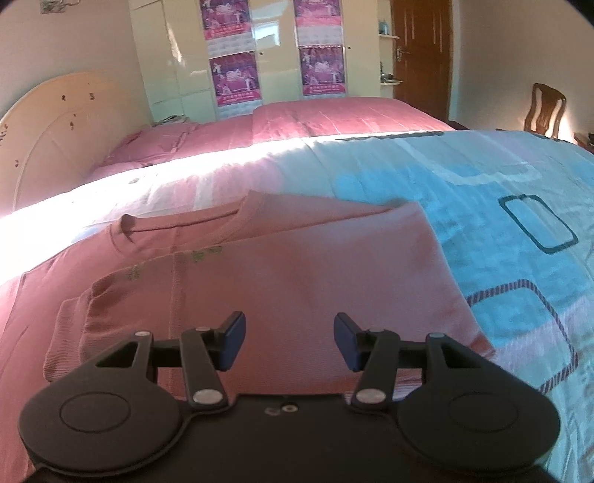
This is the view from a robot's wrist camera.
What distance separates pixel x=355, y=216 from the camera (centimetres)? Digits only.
28.1
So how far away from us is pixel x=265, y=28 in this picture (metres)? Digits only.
1.642
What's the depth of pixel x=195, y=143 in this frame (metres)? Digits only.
1.318
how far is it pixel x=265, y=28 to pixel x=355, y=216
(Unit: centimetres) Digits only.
223.7
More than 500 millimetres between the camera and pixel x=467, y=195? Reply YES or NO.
NO.
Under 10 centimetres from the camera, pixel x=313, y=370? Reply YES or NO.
NO.
